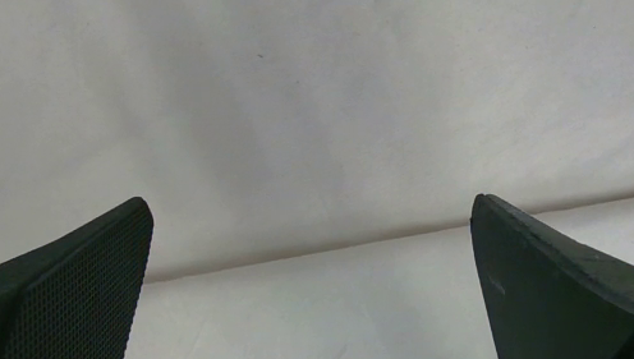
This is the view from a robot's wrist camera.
Okay, the point at column 12, row 304 versus the point at column 201, row 281: which one's closer to the camera?
the point at column 12, row 304
Give the 3D distance separating the point at column 295, row 114 and the point at column 132, row 115. (Unit: mm) Roughly is fine.
83 mm
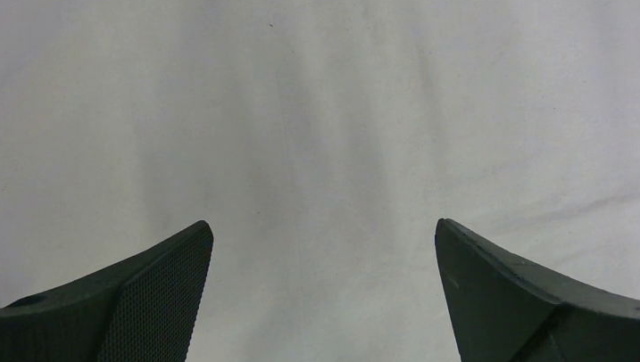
Okay, the point at column 515, row 152 versus the point at column 568, row 314: which one's closer to the camera?
the point at column 568, row 314
Give the 3D distance separating the point at column 356, row 199 and the point at column 511, row 61. (Unit: mm) Roughly is fine.
136 mm
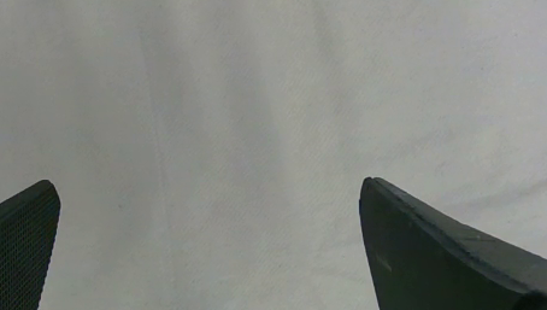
Give the 3D distance separating the point at column 328, row 187 and the point at column 19, row 138. (Unit: mm) Roughly is fine.
163 mm
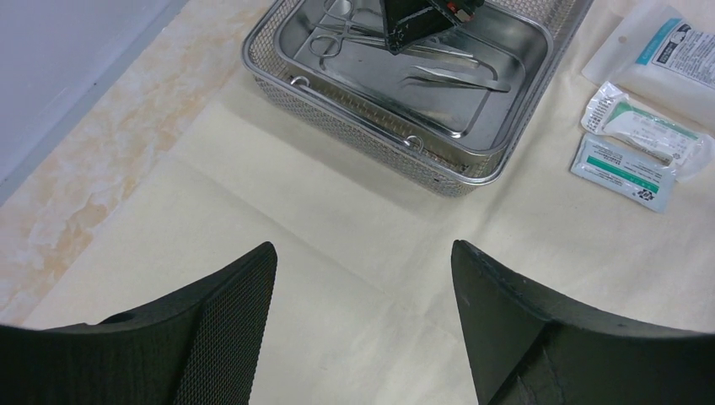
Give the 3D distance separating the point at column 179, row 353 and the point at column 480, row 56. (Unit: mm) Roughly is fine.
402 mm
